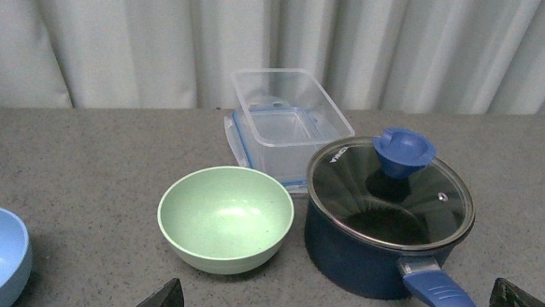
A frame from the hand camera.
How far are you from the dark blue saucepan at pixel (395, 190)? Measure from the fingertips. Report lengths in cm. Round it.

29 centimetres

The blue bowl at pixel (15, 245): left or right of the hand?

left

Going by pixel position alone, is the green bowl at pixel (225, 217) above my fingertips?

yes

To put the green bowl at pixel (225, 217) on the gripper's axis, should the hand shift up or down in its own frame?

down

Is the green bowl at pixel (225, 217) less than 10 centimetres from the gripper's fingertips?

no

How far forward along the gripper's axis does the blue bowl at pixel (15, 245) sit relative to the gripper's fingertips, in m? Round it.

0.20 metres

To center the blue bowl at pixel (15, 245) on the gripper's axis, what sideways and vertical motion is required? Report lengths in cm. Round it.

left 28 centimetres, down 14 centimetres

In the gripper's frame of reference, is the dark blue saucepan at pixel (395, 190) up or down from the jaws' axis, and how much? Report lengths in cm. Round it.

down 10 centimetres

